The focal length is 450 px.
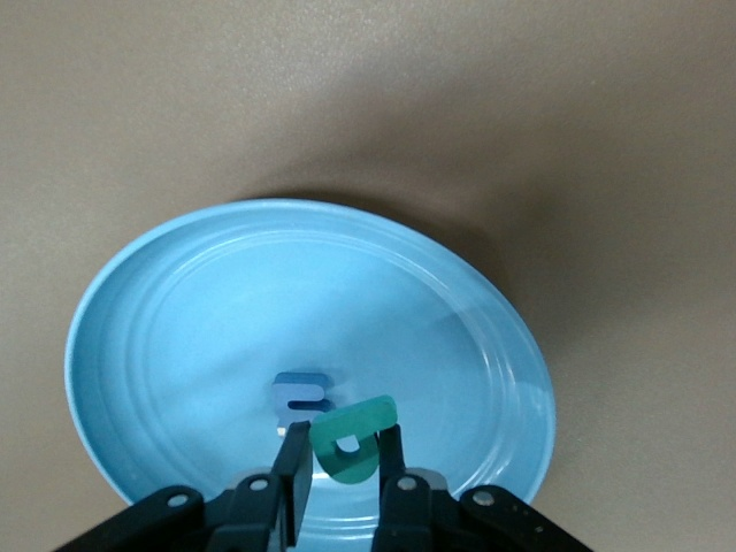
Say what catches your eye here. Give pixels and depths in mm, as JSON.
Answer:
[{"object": "blue plate", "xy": [207, 289], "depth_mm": 177}]

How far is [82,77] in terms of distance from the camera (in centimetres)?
15.5

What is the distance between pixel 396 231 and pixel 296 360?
0.078m

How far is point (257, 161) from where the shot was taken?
16.2 cm

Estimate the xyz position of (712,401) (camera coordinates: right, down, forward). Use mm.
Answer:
(144, 51, 186)

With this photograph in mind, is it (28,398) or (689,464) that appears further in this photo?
(28,398)

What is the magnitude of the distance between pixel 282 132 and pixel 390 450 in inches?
4.45

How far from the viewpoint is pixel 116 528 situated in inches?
3.89

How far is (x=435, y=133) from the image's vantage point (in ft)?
0.498

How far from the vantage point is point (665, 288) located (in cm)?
16.7

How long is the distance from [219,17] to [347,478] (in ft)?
0.515

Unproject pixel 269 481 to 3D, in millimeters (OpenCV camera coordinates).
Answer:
(-27, 54, 119)

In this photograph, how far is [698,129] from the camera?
0.144 metres

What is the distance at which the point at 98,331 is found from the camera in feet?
0.575

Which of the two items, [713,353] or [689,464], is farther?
[689,464]

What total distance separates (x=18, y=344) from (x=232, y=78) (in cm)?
16.5

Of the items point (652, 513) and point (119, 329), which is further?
point (652, 513)

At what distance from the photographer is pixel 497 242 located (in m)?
0.165
